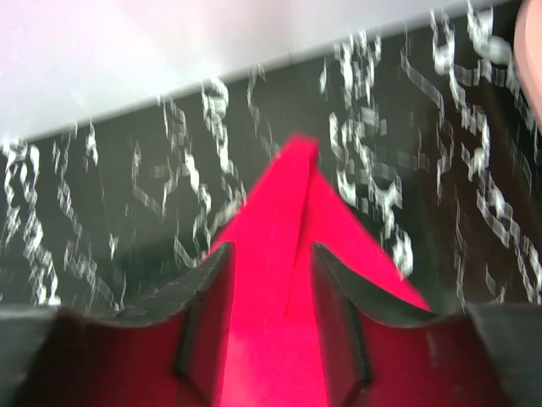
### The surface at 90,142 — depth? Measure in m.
About 0.332 metres from the camera.

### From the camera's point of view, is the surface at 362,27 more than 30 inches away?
No.

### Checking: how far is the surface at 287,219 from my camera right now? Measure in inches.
About 11.4 inches.

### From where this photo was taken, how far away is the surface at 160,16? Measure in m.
Its depth is about 0.232 metres.

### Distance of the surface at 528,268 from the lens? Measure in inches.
Maybe 10.6 inches.

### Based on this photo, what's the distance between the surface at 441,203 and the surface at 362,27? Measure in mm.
175 millimetres or so.

